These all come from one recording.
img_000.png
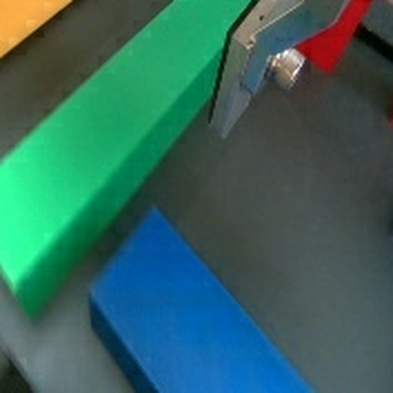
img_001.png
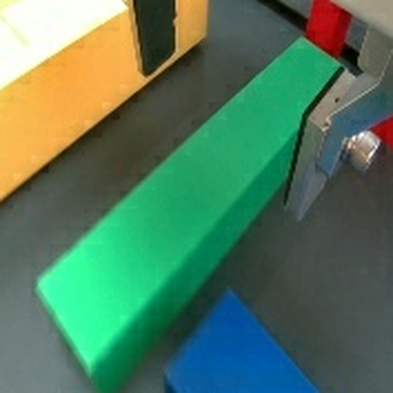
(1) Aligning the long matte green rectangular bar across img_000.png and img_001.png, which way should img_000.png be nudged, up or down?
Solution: down
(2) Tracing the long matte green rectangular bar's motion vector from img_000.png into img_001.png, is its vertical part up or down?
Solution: down
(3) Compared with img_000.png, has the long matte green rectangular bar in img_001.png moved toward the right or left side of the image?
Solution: right
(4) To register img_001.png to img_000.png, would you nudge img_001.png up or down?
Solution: up
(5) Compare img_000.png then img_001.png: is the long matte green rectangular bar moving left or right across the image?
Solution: right
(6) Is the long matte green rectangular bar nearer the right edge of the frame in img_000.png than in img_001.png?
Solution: no
